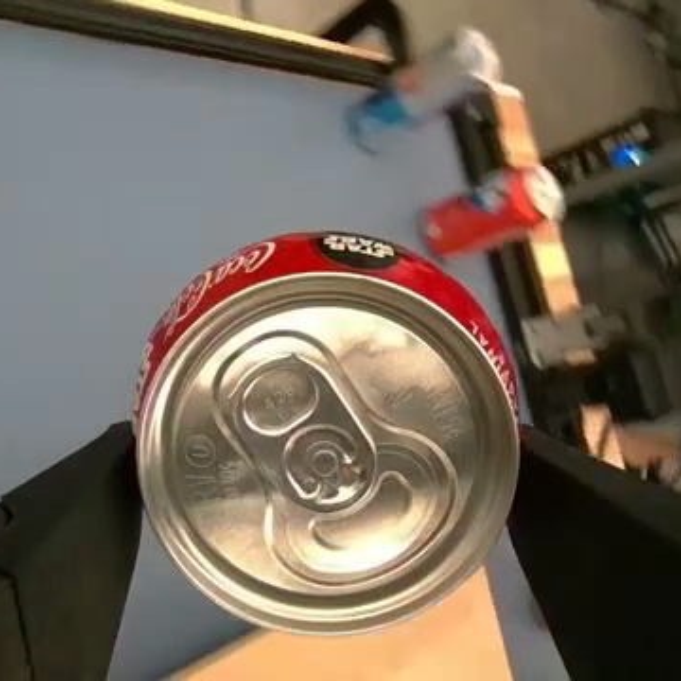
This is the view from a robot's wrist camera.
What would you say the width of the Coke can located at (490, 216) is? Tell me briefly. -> 5.9 centimetres wide.
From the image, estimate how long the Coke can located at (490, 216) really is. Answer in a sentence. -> I'd put the Coke can located at (490, 216) at 13.2 centimetres.
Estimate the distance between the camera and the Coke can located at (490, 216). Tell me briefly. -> Roughly 58.7 centimetres from the viewpoint.
